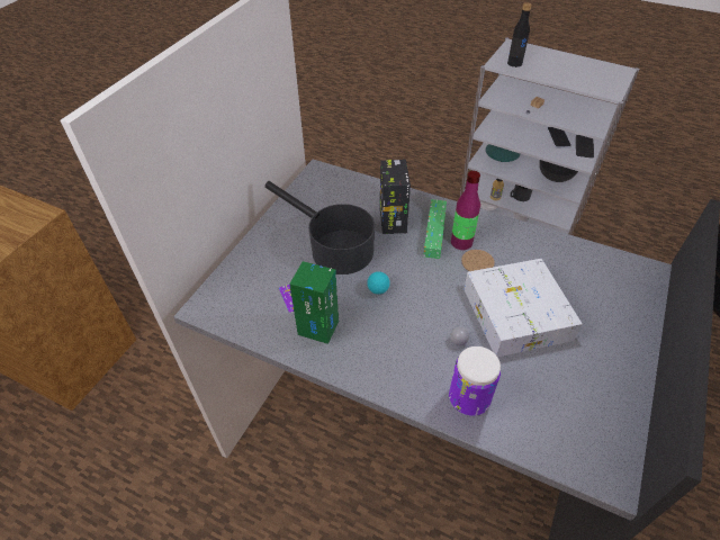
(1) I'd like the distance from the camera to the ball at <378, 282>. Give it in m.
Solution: 1.32 m.
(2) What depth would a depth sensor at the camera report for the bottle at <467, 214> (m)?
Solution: 1.36 m.
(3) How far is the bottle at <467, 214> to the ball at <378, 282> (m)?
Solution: 0.29 m.
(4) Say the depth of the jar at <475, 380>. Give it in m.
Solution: 1.04 m.
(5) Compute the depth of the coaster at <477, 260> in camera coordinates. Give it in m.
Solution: 1.43 m.
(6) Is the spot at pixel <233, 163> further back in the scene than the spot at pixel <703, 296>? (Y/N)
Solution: Y.
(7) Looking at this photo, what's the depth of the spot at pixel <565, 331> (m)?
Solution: 1.22 m.
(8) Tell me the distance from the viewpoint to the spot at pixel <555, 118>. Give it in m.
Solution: 2.22 m.
